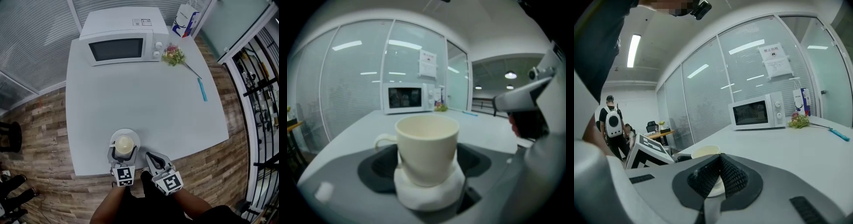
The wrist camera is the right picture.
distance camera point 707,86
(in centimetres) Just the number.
125.2
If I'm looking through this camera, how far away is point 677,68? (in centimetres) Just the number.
178.5
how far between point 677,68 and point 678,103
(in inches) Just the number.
36.4
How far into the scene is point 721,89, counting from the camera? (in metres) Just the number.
1.110
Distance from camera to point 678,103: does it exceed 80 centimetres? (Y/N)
Y
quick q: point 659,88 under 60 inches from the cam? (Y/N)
N
